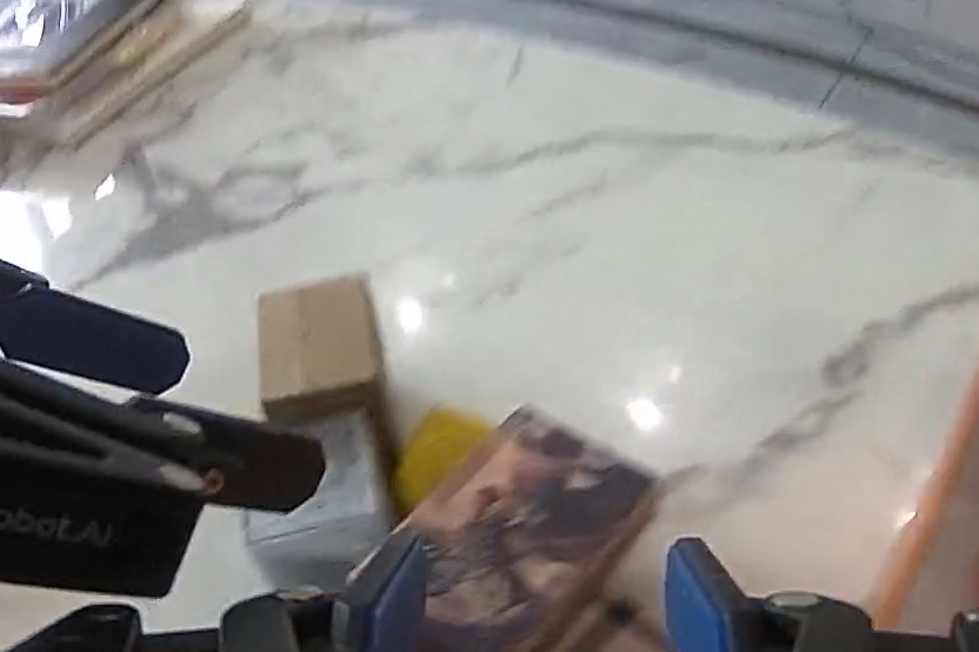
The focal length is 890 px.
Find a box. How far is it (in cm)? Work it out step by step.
Pixel: (324, 365)
Endpoints: (260, 364), (382, 359)
Size in the image = √((382 - 260)² + (364 - 359)²) = 122 px
True size ≈ 4.3 cm
Depth = focal length · true size / size in the image = 890 · 4.3 / 122 = 31.4 cm
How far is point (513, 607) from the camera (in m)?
0.24
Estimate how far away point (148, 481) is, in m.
0.12
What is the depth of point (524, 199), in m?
0.46
